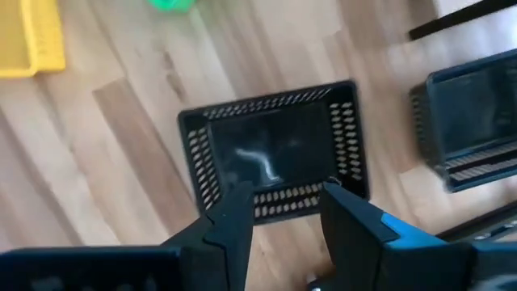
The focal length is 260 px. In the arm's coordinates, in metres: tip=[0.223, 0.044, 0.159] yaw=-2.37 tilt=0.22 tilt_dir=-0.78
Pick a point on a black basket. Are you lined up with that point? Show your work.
Black basket: at (275, 153)
Spot straight below the gripper: (273, 142)
Offset right in the image ~ 0.002 m
Offset up in the image ~ -0.013 m
Image right, in the arm's axes = (cos(yaw), sin(yaw)) = (cos(-2.37), sin(-2.37)) = (-0.717, -0.697)
Image up, in the arm's axes = (-sin(yaw), cos(yaw)) = (0.697, -0.717)
Move = offset right * image right + offset up * image up = 0.002 * (-0.717, -0.697) + (-0.013) * (0.697, -0.717) = (-0.010, 0.008) m
Goal = tip + move = (0.223, 0.044) + (-0.010, 0.008) = (0.213, 0.052) m
Distance to move = sqrt((-0.010)**2 + 0.008**2) = 0.013 m
Lined up (within 0.02 m)? 0.013 < 0.02, so yes
